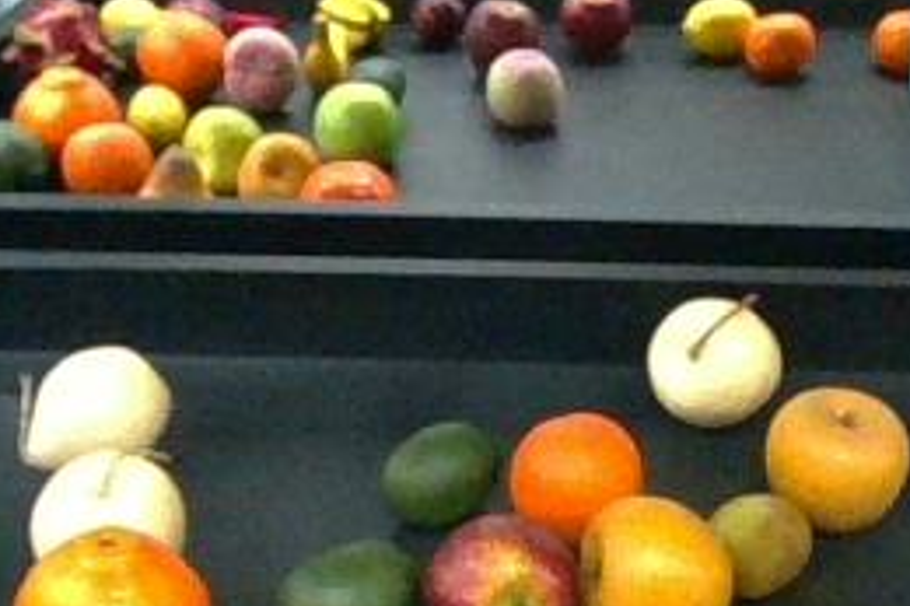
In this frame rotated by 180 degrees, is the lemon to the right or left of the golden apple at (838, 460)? Right.
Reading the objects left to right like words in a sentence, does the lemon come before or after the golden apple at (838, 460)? Before.
